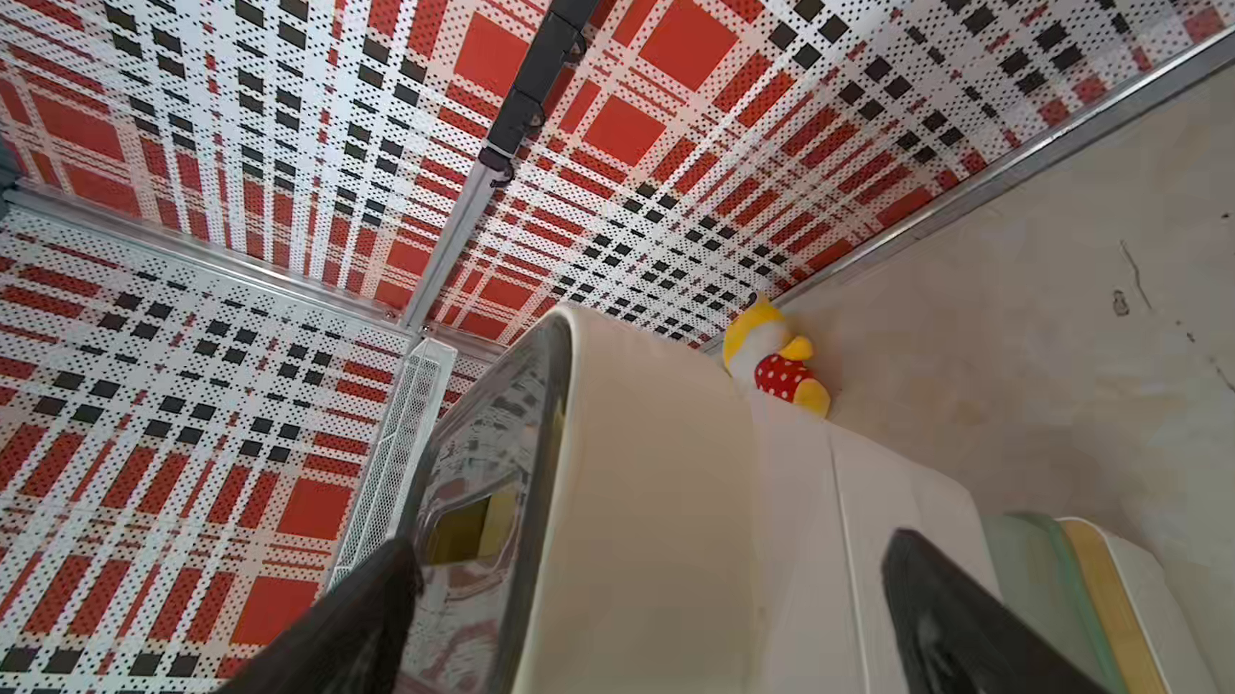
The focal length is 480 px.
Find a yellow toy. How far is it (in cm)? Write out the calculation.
Pixel: (762, 352)
Edge pixels: (732, 321), (826, 413)
Size in pixels = √((826 − 732)² + (413 − 321)²) = 132 px
Real size ≈ 16.2 cm
Depth = focal length × real size ÷ size in pixels = 480 × 16.2 ÷ 132 = 58.9 cm
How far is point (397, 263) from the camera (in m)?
0.711
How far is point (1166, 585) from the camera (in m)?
0.307
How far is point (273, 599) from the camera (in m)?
0.616
